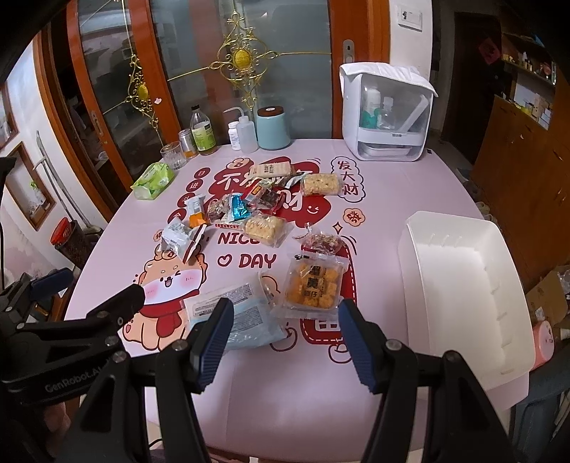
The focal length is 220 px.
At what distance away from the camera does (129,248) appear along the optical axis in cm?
46.9

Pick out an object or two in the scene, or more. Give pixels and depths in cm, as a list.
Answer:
- white tray (462, 285): 32.4 cm
- pale blue packet (242, 313): 31.8 cm
- orange snack pack (313, 286): 32.5 cm

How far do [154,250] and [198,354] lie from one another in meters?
0.47

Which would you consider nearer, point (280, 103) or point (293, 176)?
point (293, 176)

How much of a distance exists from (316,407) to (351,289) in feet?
0.67

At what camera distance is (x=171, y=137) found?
734mm

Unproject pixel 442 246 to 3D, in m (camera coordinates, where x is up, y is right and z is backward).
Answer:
(-0.005, 0.337, -0.380)

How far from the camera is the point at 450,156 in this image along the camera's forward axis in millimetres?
2009

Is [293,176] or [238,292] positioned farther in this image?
[293,176]

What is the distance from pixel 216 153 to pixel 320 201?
46.7 cm

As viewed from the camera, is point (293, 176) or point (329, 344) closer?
point (329, 344)

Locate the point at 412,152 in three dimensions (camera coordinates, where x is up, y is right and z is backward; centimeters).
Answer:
(29.5, 40.5, -57.2)

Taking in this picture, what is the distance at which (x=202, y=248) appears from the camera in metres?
0.44

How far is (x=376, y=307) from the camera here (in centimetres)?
33.1

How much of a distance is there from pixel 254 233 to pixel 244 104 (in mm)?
555

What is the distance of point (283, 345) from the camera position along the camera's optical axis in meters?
0.31

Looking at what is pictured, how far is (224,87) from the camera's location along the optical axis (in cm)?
61.2

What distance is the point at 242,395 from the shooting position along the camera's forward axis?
0.26 metres
